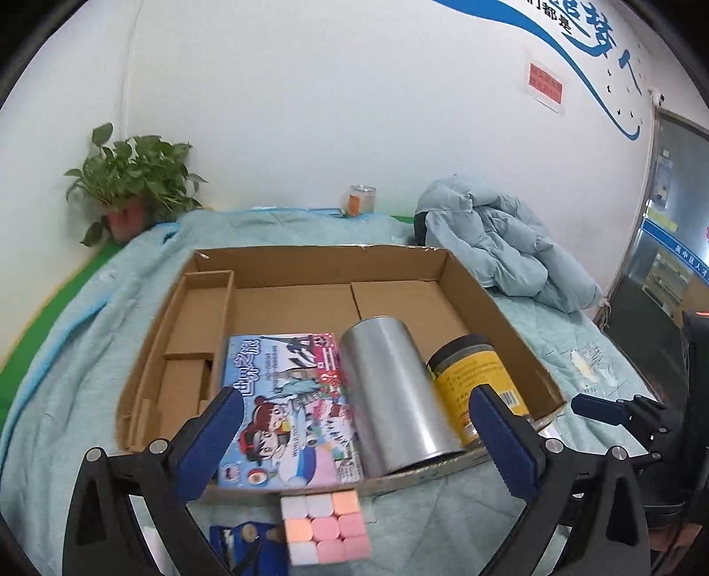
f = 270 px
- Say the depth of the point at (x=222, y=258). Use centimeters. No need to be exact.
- 46 cm
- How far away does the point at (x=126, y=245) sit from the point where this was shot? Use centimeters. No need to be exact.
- 57 cm
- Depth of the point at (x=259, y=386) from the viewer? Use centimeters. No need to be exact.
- 29 cm
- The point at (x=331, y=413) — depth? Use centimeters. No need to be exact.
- 28 cm
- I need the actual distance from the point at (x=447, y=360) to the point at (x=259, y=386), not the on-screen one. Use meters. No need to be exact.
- 0.22 m
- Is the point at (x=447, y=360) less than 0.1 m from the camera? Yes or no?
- no
